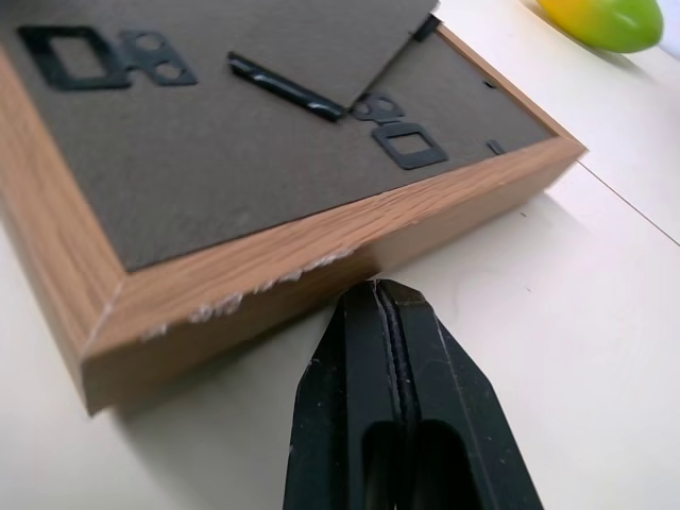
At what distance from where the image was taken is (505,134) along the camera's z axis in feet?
0.45

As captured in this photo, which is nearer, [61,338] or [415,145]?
[61,338]

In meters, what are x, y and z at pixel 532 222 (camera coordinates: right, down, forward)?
(0.079, -0.013, 0.162)

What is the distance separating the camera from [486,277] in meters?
0.13

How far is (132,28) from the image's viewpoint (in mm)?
95

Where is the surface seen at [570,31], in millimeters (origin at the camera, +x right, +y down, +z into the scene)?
(206, -193, 354)

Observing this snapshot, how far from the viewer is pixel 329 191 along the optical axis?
8.6cm

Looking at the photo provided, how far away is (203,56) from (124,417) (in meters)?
0.08

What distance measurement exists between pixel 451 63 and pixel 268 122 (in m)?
0.10

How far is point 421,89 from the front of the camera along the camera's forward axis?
0.13m

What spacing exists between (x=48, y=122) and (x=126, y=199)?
0.074 feet

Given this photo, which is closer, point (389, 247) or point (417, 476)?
point (417, 476)

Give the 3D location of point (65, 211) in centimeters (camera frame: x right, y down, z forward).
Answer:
(-4.1, -0.7, 6.4)

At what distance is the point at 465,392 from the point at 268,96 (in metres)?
0.08

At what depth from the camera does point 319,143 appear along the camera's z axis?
0.10 meters

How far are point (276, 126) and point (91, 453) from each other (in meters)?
0.07

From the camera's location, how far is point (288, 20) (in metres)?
0.12

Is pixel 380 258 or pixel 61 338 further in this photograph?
pixel 380 258

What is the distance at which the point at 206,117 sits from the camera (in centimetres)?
8.6

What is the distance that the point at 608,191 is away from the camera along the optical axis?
0.666 ft
